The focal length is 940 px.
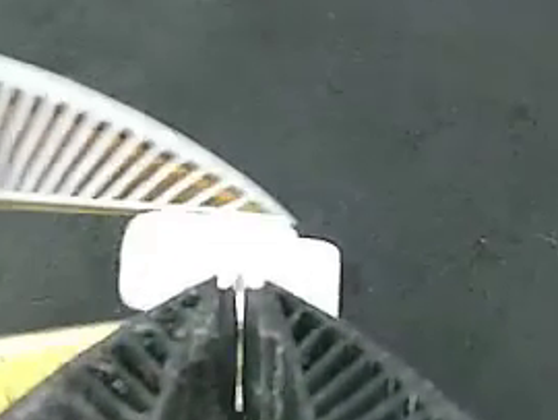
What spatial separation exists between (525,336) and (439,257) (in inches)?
1.42

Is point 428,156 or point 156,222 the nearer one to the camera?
point 156,222

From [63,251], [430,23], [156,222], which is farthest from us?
[430,23]

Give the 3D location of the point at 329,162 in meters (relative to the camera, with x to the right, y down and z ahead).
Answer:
(0.016, -0.015, 0.304)

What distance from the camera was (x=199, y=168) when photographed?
148mm

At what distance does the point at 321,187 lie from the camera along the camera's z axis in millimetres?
301

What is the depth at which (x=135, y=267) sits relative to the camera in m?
0.14

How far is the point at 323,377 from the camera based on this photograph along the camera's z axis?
0.11 meters

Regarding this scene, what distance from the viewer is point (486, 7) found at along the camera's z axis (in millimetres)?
325

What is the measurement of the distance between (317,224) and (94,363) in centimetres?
19.3

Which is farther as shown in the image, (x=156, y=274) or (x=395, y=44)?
(x=395, y=44)

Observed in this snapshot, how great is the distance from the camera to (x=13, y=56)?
301mm

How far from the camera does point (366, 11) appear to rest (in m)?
0.32

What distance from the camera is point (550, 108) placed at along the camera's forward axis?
31.8 centimetres

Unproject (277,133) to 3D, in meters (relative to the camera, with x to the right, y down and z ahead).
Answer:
(0.000, -0.025, 0.304)

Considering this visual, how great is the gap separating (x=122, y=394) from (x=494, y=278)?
213mm

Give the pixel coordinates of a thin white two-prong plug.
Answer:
[240, 352]

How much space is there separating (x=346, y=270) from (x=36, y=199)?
0.546 ft

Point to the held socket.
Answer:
[230,263]
